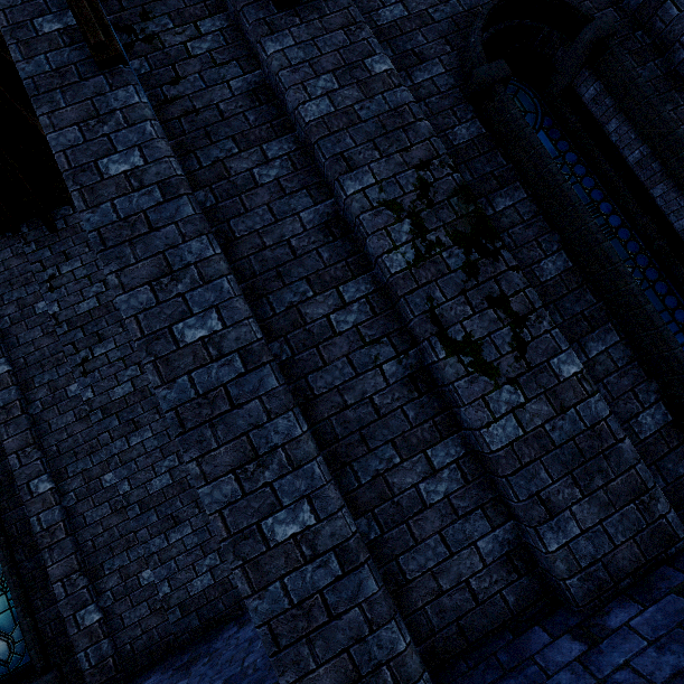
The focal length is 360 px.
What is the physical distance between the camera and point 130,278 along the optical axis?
8.64 ft

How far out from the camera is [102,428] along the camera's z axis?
550cm

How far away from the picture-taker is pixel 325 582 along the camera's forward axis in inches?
91.1

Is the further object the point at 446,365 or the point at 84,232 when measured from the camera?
the point at 84,232

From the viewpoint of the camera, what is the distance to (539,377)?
8.76 feet

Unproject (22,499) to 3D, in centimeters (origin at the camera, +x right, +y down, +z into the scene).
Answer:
(-463, 229, 518)

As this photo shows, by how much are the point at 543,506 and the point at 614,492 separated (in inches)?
21.1

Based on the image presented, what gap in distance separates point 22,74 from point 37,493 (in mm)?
5279

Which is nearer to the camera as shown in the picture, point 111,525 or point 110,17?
point 110,17

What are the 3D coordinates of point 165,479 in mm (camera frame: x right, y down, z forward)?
(-2676, 2082, 5410)

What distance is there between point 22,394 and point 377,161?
6266 millimetres

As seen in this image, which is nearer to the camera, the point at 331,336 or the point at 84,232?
the point at 331,336

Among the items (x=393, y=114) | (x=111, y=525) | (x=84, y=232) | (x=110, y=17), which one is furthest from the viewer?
(x=84, y=232)

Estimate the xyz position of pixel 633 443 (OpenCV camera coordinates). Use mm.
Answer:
(2358, 825, 2905)

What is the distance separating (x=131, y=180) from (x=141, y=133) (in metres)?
0.43

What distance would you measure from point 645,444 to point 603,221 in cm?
233

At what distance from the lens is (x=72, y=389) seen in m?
5.59

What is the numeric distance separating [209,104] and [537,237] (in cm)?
323

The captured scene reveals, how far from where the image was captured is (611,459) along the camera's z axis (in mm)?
2582

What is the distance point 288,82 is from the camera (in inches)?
120

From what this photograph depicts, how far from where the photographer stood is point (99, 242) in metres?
2.67

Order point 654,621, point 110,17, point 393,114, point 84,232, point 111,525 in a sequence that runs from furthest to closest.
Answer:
point 84,232
point 111,525
point 110,17
point 393,114
point 654,621

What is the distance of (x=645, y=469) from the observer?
8.52 feet
